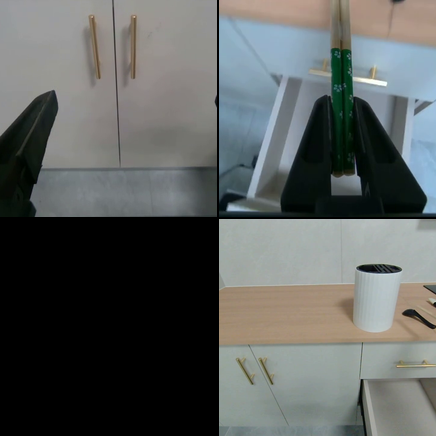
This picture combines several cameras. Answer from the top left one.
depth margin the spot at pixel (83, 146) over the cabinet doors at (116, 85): 19.5cm
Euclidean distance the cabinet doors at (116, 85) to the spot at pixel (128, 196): 52.9cm
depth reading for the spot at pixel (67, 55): 48.9cm
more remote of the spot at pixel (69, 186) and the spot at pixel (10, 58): The spot at pixel (69, 186)
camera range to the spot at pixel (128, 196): 87.2cm
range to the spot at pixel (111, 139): 71.5cm
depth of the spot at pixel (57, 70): 52.1cm
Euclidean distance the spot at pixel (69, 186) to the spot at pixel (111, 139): 34.8cm
